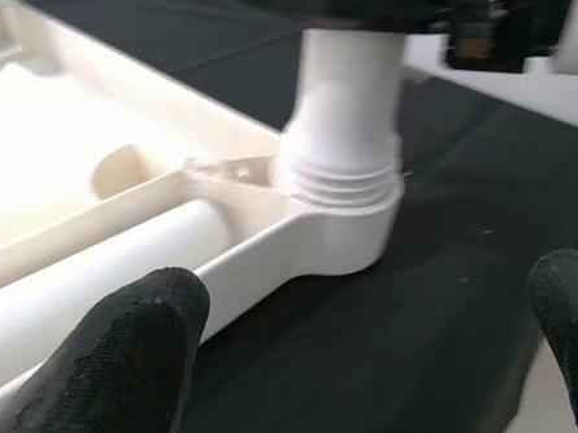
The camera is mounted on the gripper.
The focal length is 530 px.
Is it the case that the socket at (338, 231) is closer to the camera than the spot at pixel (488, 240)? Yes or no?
Yes

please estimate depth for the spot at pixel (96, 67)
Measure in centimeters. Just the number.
36.2

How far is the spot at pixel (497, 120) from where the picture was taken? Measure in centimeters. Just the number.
39.0

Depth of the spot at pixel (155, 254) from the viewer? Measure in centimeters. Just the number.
20.5

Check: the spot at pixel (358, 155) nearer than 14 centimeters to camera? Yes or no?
No

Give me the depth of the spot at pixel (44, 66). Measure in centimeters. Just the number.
37.9

